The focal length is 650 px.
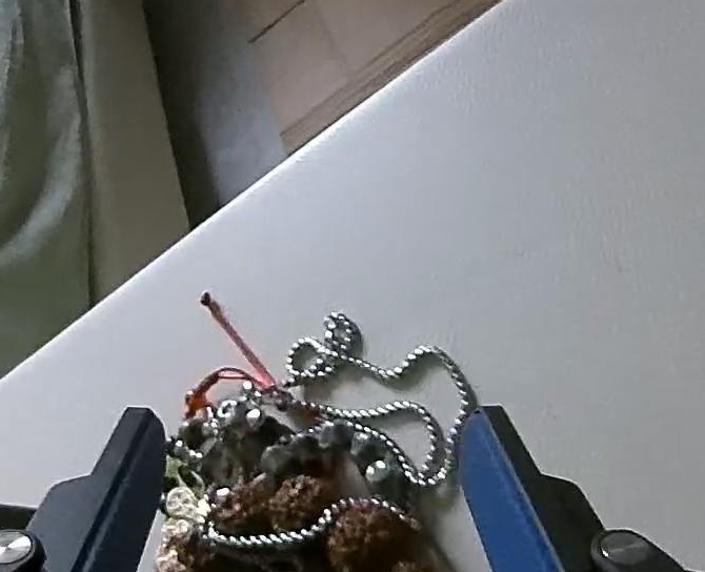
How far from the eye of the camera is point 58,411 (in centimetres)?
26.3

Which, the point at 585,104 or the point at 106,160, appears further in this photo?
the point at 106,160

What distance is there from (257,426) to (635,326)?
11.0 centimetres

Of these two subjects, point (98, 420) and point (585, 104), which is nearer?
point (585, 104)

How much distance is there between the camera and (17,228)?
0.514 meters

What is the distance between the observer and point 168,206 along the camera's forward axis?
755 millimetres

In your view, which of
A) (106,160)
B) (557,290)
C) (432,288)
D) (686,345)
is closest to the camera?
(686,345)

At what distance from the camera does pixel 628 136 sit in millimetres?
160

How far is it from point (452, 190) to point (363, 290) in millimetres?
40

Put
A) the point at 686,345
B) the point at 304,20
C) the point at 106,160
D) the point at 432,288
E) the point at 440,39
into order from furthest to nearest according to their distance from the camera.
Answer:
the point at 304,20
the point at 440,39
the point at 106,160
the point at 432,288
the point at 686,345

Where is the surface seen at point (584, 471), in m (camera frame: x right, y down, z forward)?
(0.056, 0.045, 0.145)

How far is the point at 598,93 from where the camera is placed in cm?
16.8

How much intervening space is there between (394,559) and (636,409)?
0.222ft

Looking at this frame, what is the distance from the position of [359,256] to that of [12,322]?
0.367 metres

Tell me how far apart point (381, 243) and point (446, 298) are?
30 millimetres

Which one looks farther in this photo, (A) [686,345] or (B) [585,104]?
(B) [585,104]

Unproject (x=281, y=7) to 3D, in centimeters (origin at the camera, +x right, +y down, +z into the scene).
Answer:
(-11.2, -45.4, 98.7)

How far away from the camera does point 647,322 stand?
146 millimetres

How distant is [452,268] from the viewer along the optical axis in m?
0.181

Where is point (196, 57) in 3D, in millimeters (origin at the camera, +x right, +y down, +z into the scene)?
(-274, -406, 1076)

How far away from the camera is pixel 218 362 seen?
0.220 meters

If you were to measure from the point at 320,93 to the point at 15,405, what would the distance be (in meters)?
0.689

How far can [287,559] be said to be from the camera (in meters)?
0.161
